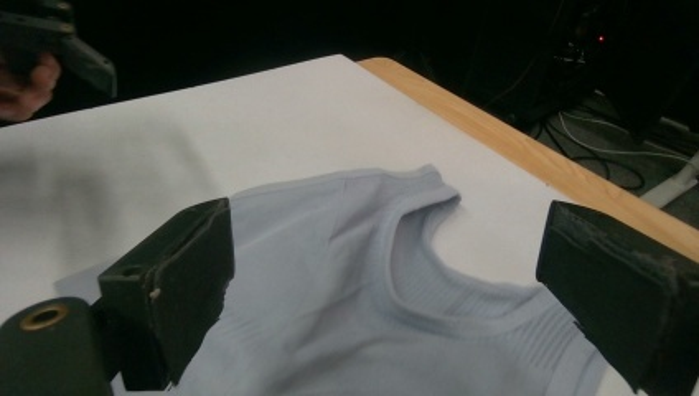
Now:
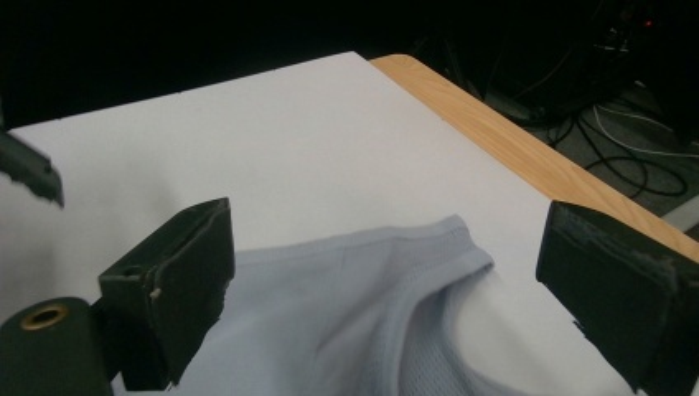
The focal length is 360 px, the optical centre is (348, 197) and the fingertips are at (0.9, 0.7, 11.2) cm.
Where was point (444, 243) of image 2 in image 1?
[419, 182]
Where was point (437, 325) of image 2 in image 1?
[418, 238]
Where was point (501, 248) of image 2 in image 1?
[468, 191]
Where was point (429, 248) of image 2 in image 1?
[409, 183]
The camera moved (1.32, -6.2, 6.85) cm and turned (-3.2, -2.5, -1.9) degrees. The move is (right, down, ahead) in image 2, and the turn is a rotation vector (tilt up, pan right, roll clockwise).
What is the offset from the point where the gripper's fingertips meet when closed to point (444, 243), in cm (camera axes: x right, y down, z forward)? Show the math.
In image 1: (419, 182)
Lens distortion: small
Without the rotation = (419, 182) rotated by (3.2, 2.5, 1.9) degrees = (437, 164)
Disparity in y = 164 - 243 = -79 px
Pixels from centre = 164 - 197 = -33 px
Depth = (focal length * move down - pixels from centre * move ahead) / disparity = (360 * (-6.2) - (-33) * 6.85) / (-79) = (-2232 - (-226.05)) / (-79) = -2005.95 / (-79) = 25.4 cm
Right of the camera = (x - centre x) * depth / focal length = (444 - 348) * 25.4 / 360 = 6.8 cm
Down from the camera = (y - centre y) * depth / focal length = (243 - 197) * 25.4 / 360 = 3.2 cm
Offset = (right, down, depth) - fingertips = (6.8, 3.2, 25.4) - (0.9, 0.7, 11.2) = (5.9, 2.5, 14.2) cm
If I closed now, would that point be between the fingertips? no
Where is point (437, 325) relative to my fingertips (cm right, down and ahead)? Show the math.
In image 1: (418, 238)
Lens distortion: small
Without the rotation = (418, 238) rotated by (3.2, 2.5, 1.9) degrees = (433, 221)
Disparity in y = 221 - 325 = -104 px
Pixels from centre = 221 - 197 = 24 px
Depth = (focal length * move down - pixels from centre * move ahead) / disparity = (360 * (-6.2) - 24 * 6.85) / (-104) = (-2232 - 164.4) / (-104) = -2396.4 / (-104) = 23.0 cm
Right of the camera = (x - centre x) * depth / focal length = (437 - 348) * 23.0 / 360 = 5.7 cm
Down from the camera = (y - centre y) * depth / focal length = (325 - 197) * 23.0 / 360 = 8.2 cm
Offset = (right, down, depth) - fingertips = (5.7, 8.2, 23.0) - (0.9, 0.7, 11.2) = (4.8, 7.5, 11.8) cm
If I closed now, would that point be between the fingertips? no
